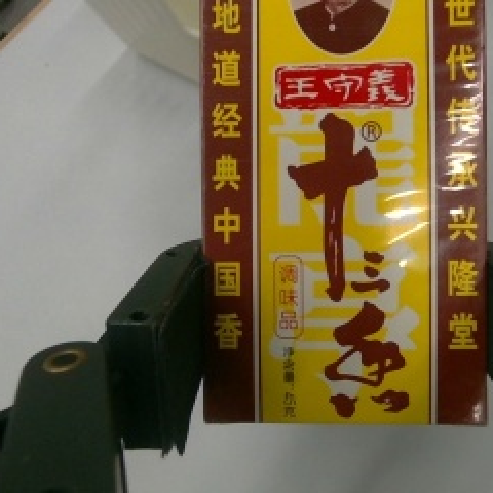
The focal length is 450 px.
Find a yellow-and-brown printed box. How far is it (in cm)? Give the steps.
Location: (346, 183)
Edge pixels: (204, 212), (485, 212)
Span in the image = 485 - 204 = 281 px
True span: about 5.2 cm
Distance = focal length * true span / span in the image = 450 * 5.2 / 281 = 8.3 cm
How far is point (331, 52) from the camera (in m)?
0.082
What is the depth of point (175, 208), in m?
0.221
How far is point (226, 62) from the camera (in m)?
0.083
